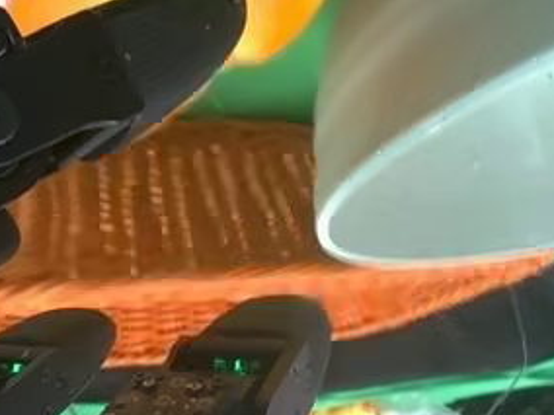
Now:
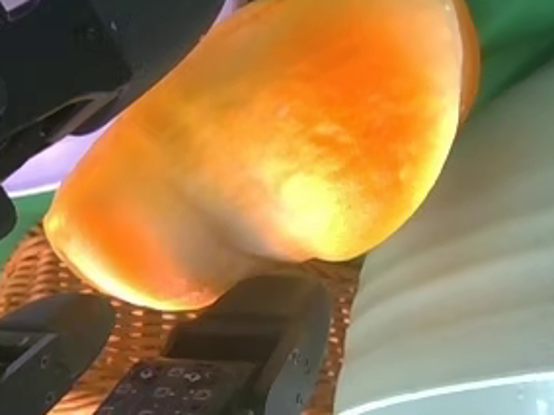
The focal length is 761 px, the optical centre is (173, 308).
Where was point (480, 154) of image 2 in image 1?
out of view
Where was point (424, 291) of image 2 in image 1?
[362, 68]
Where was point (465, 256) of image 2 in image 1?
[391, 20]
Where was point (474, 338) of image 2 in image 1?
[409, 87]
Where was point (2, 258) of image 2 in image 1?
out of view
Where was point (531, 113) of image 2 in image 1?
out of view
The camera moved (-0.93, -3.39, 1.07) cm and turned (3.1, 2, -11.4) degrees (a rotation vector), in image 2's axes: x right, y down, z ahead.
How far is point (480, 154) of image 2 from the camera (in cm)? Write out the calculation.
Same point in image 1: out of view, so can't triangulate
Depth ≈ 17.2 cm
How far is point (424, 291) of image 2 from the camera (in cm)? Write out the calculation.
Same point in image 1: (362, 68)
Lens distortion: small
With the camera's turn undone = (362, 68) rotated by (-3.1, -2, 11.4) degrees = (370, 152)
Shift in y = 152 − 291 = -139 px
Pixels from centre = 152 − 308 = -156 px
Depth = (focal length × move down − pixels from centre × move ahead) ÷ shift = (761 × (-3.39) − (-156) × 1.07) ÷ (-139) = (-2579.79 − (-166.92)) ÷ (-139) = -2412.87 ÷ (-139) = 17.4 cm
